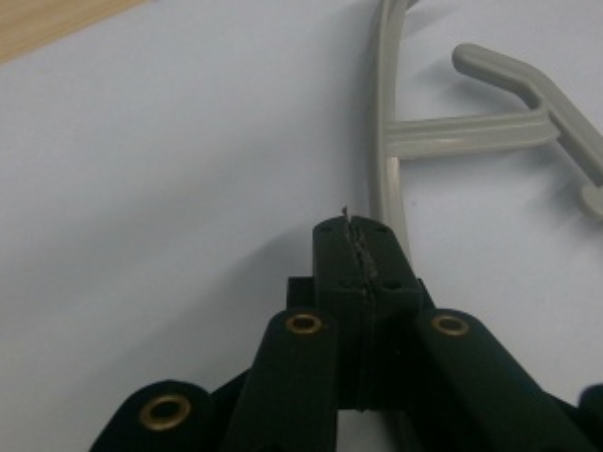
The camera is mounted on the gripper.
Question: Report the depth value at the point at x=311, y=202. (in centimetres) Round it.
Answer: 13 centimetres.

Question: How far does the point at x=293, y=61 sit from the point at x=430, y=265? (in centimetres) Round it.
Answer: 9 centimetres.

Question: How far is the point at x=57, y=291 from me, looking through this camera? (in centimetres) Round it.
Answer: 12 centimetres.

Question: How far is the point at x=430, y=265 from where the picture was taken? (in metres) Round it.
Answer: 0.12 metres.

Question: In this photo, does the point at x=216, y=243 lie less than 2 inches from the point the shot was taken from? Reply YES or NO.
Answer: NO.

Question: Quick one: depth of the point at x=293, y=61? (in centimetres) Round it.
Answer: 16 centimetres.

